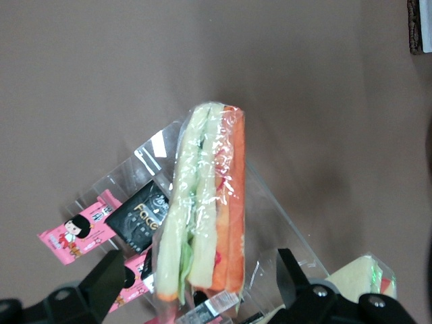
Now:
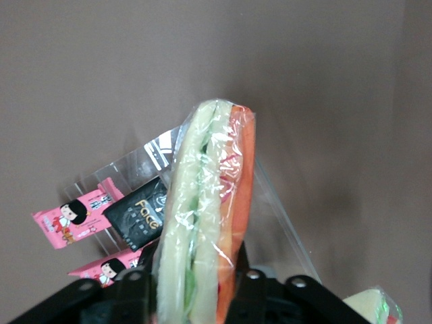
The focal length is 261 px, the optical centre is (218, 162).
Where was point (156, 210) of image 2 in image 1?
[154, 211]
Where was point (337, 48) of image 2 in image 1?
[304, 40]
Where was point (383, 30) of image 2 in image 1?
[344, 17]
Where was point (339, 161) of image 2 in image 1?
[322, 145]
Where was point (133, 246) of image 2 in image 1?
[138, 249]
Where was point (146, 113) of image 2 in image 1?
[134, 124]
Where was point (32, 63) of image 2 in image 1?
[20, 92]
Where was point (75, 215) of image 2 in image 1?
[79, 229]
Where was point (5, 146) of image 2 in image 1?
[3, 174]
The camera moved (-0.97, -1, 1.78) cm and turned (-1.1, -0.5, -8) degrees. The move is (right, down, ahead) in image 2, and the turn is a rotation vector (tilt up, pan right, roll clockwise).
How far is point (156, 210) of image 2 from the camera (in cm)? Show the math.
Match in image 1: (154, 211)
Lens distortion: small
Without the rotation = (154, 211) rotated by (1.1, 0.5, 8) degrees = (151, 197)
Shift in y = 197 − 210 = -13 px
Pixels from centre = 197 − 162 = 35 px
Depth = (focal length × move down − pixels from centre × move ahead) ÷ shift = (261 × (-1) − 35 × 1.78) ÷ (-13) = (-261 − 62.3) ÷ (-13) = -323.3 ÷ (-13) = 24.9 cm
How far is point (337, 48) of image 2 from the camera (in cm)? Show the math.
Match in image 1: (304, 40)
Lens distortion: small
Without the rotation = (304, 40) rotated by (1.1, 0.5, 8) degrees = (324, 47)
Shift in x = 324 − 337 = -13 px
Pixels from centre = 324 − 218 = 106 px
Depth = (focal length × move right − pixels from centre × move ahead) ÷ shift = (261 × (-0.97) − 106 × 1.78) ÷ (-13) = (-253.17 − 188.68) ÷ (-13) = -441.85 ÷ (-13) = 34.0 cm
